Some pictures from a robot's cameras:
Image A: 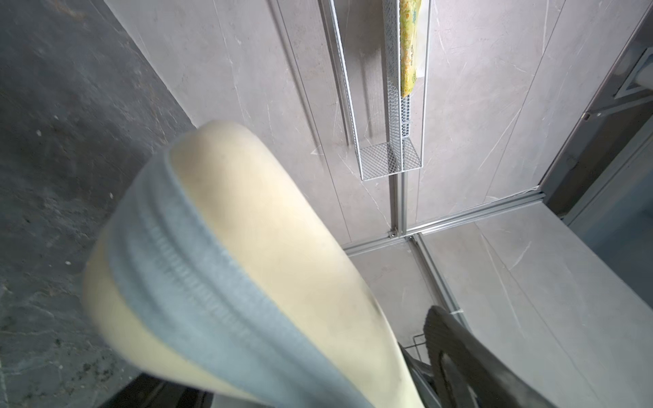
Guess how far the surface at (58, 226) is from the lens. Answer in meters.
0.197 m.
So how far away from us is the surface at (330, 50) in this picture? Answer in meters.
0.416 m.
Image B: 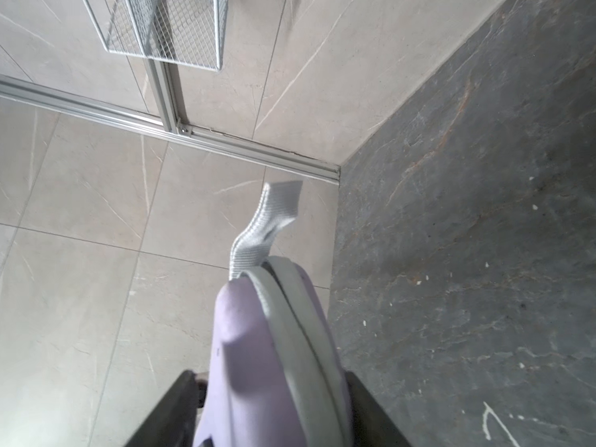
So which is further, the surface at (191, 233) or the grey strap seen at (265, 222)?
The surface at (191, 233).
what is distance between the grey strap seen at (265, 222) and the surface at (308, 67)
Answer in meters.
0.424 m.
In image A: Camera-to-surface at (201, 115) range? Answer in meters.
0.454 m.
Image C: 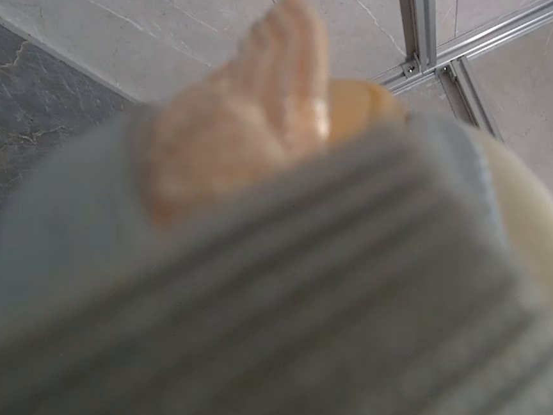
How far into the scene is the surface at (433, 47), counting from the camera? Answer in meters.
0.704 m.
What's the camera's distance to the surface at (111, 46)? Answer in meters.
0.554 m.
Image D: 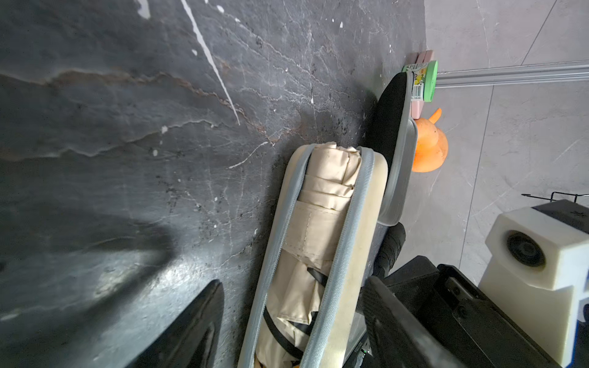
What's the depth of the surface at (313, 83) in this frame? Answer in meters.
0.167 m.
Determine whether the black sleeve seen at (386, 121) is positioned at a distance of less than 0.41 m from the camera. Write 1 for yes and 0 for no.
1
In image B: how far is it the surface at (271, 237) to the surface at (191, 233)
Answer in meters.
0.570 m.
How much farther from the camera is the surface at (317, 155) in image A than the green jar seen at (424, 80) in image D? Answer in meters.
0.201 m.
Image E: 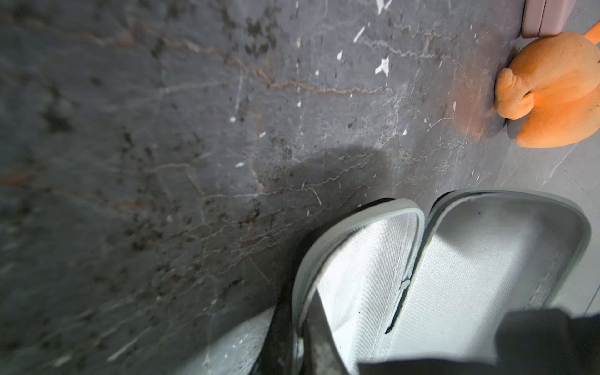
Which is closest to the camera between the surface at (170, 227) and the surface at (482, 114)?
The surface at (170, 227).
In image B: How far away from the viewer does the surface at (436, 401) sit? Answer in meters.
0.285 m.
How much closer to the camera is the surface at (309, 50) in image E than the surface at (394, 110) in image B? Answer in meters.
0.414 m.
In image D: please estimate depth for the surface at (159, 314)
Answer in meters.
0.098 m.
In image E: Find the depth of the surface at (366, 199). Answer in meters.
0.123 m.
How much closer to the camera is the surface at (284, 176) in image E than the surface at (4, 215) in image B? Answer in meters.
0.430 m.
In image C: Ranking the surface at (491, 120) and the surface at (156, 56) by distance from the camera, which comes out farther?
The surface at (491, 120).
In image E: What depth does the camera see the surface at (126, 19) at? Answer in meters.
0.042 m.
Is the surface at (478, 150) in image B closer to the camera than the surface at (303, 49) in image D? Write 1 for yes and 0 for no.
0
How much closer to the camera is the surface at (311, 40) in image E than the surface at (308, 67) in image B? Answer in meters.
0.369 m.
